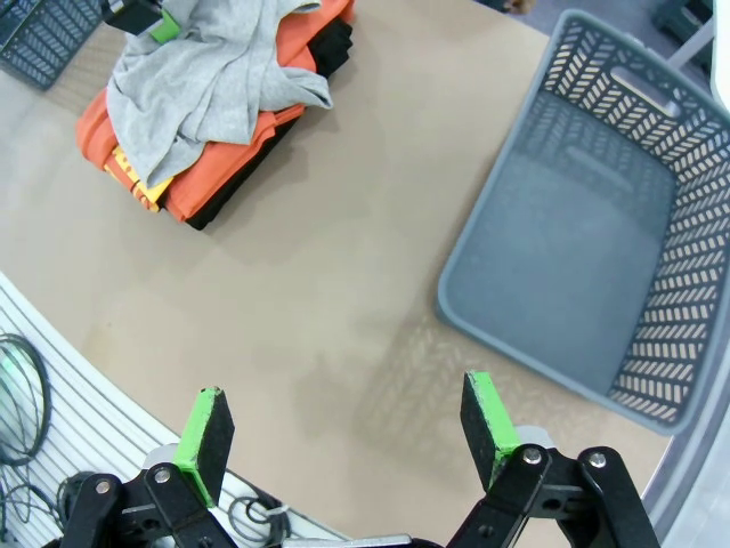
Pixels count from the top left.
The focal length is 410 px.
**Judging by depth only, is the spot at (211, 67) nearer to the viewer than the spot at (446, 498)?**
yes

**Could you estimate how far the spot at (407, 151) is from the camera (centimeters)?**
Maybe 39.5 centimetres.

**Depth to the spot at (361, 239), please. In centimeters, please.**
About 38.5 centimetres.

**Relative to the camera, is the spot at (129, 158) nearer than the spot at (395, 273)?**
yes

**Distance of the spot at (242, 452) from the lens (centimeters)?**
Its depth is about 36.5 centimetres.

